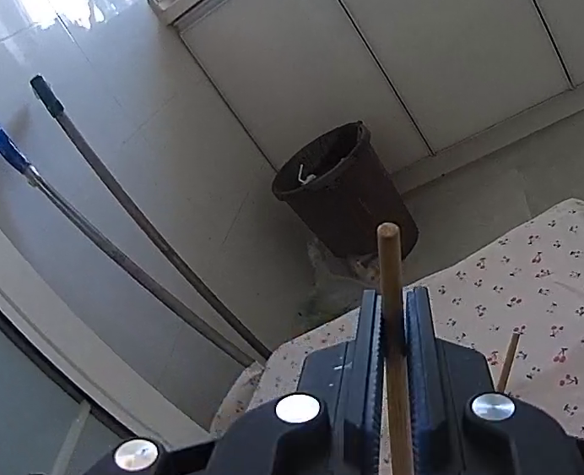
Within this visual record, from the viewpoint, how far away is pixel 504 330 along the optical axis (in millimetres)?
513

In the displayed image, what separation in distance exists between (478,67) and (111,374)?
3.367ft

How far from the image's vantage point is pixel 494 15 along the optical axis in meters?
1.051

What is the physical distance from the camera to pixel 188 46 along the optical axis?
1.266 m

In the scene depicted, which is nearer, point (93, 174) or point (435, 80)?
point (93, 174)

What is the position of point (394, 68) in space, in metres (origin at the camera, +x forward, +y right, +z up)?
(1.185, 0.240, 0.406)

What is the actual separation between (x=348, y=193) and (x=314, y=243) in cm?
18.8

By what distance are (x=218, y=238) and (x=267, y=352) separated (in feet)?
0.904

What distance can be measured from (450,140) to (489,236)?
1.058ft

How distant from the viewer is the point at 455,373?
3.47 inches

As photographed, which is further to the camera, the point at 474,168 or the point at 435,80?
the point at 474,168

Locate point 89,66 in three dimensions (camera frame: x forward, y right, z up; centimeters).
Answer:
(95.0, -41.8, 32.3)

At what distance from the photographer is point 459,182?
1302 millimetres

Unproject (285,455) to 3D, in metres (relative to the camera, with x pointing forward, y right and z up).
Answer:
(0.077, -0.002, -0.034)

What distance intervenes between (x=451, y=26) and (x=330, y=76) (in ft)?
1.048

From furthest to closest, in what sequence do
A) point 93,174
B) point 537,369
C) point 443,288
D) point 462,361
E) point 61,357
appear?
point 93,174 > point 443,288 > point 61,357 > point 537,369 > point 462,361

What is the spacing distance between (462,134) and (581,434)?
1.004 metres

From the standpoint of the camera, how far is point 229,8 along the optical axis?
1.183 m

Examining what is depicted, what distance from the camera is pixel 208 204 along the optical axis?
3.715 ft

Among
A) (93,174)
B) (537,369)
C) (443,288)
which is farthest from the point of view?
(93,174)

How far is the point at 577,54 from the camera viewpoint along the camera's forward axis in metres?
1.057

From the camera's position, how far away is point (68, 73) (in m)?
0.892

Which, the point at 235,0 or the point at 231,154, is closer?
the point at 235,0
